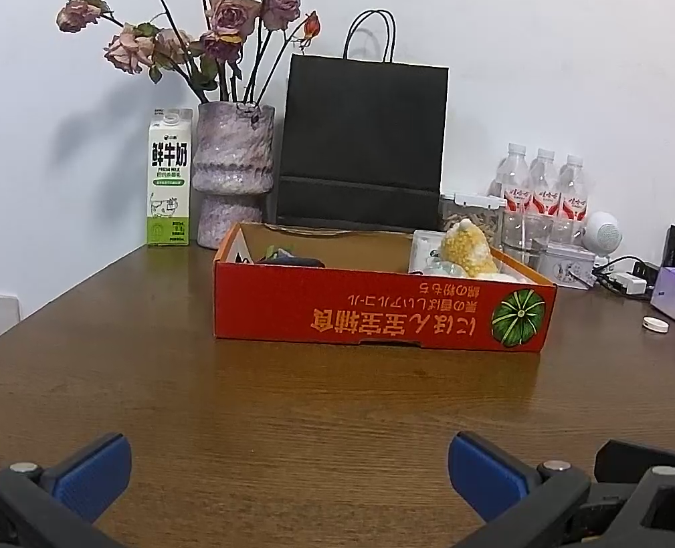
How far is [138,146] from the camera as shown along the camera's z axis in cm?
87.8

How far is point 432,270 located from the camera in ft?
1.751

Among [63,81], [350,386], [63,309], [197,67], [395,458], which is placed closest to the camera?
[395,458]

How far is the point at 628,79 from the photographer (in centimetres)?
84.4

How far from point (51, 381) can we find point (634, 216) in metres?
1.048

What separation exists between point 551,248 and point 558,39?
16.51 inches

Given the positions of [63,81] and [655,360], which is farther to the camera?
[63,81]

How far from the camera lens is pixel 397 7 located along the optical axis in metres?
0.818

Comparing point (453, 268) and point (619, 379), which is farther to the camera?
point (453, 268)

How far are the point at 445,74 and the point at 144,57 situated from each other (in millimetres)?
458

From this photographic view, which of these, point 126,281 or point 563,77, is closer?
point 126,281

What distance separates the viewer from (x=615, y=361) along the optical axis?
18.81 inches

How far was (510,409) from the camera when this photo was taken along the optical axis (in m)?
0.363

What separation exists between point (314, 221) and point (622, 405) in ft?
1.798

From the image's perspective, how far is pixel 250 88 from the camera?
0.742 meters

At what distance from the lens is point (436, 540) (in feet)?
0.725

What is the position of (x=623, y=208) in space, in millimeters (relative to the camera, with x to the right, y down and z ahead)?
(594, -145, 911)

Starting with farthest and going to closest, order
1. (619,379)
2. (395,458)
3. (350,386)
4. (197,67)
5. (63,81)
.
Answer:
(63,81), (197,67), (619,379), (350,386), (395,458)

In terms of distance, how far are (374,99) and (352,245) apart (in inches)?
10.35

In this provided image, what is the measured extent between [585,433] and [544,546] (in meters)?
0.313

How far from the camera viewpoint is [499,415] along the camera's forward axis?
0.355 m

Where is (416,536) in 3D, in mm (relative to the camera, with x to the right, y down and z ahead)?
(42, 131, 224)

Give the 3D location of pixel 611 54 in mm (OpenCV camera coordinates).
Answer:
(561, -451, 833)
